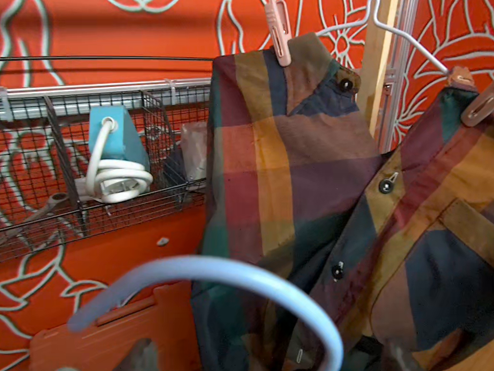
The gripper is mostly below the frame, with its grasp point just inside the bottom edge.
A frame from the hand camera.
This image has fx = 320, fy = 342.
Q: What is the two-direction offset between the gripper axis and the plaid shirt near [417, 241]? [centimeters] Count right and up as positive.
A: (+12.0, -8.0)
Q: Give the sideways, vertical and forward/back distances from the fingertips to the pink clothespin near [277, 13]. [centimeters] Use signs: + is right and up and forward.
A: (+0.6, +7.4, +28.7)
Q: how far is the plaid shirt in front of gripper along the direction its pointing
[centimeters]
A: 15.0
